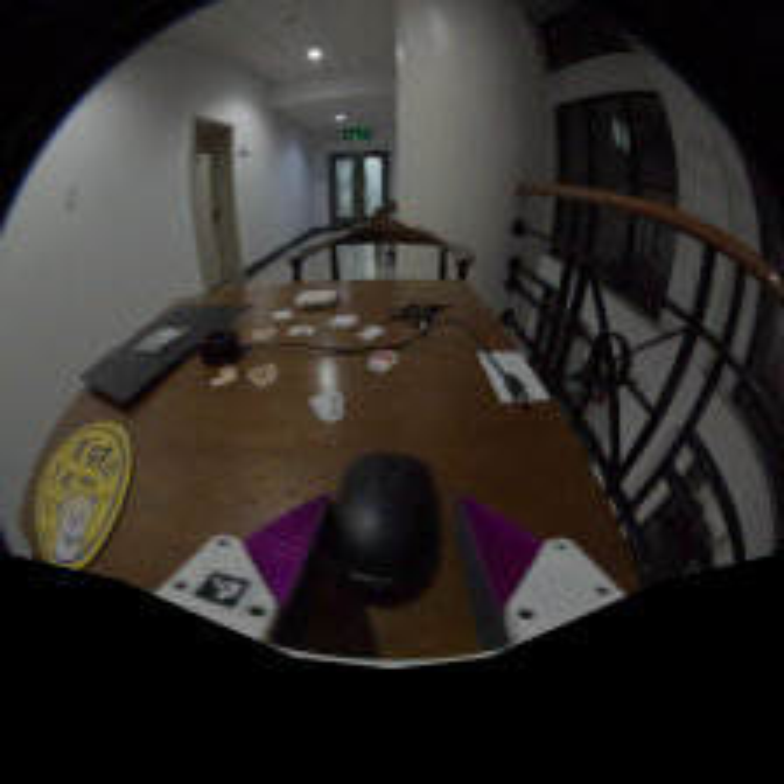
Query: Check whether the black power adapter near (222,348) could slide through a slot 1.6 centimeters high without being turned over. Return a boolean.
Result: false
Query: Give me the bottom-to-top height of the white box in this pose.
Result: ~2.0 centimeters
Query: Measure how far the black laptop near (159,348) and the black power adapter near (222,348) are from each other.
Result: ~15.4 centimeters
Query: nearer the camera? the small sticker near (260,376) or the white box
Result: the small sticker
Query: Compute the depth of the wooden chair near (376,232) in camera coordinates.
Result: ~115.0 centimeters
